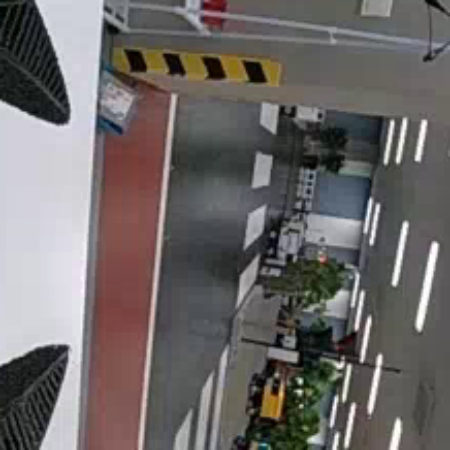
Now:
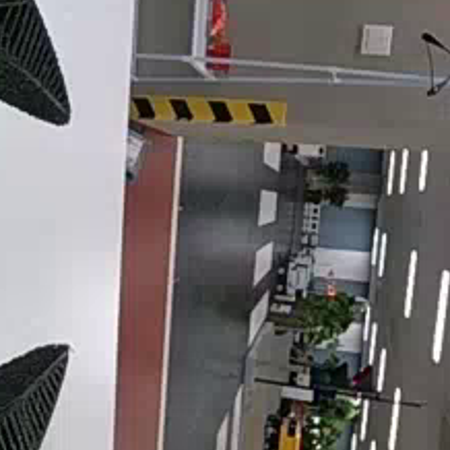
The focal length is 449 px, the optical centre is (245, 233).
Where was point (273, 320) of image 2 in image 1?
[262, 284]
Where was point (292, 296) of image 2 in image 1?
[282, 260]
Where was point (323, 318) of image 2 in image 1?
[311, 283]
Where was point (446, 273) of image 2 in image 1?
[435, 244]
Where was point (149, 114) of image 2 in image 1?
[141, 67]
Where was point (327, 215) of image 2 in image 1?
[322, 181]
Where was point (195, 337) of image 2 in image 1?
[182, 296]
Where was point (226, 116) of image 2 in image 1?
[219, 73]
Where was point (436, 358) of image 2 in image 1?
[419, 327]
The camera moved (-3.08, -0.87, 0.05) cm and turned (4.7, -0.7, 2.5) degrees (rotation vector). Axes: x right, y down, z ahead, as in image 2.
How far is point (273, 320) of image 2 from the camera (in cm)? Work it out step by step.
Match in image 1: (262, 284)
Lens distortion: small
Corrected for the turn = (262, 284) rotated by (-4.7, 0.7, -2.5) degrees = (271, 321)
Shift in x = 271 - 273 = -2 px, too small to triangulate
Depth ~ 857.5 cm
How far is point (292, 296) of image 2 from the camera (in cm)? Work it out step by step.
Match in image 1: (282, 260)
Lens distortion: small
Corrected for the turn = (282, 260) rotated by (-4.7, 0.7, -2.5) degrees = (290, 295)
Shift in x = 290 - 292 = -2 px, too small to triangulate
Depth ~ 949.0 cm
